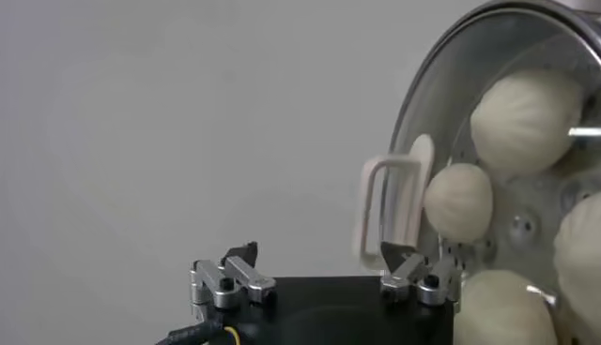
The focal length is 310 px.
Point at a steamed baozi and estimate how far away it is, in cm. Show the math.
Location: (529, 109)
Opposite edges: (506, 172), (542, 70)
Span in pixels = sqrt((542 - 506)^2 + (172 - 70)^2) = 108 px
Real span ≈ 7.3 cm
Distance from the camera = focal length * real span / span in pixels = 310 * 7.3 / 108 = 21.0 cm
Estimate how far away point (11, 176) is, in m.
0.55
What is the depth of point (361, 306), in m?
0.15
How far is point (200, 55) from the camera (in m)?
0.54
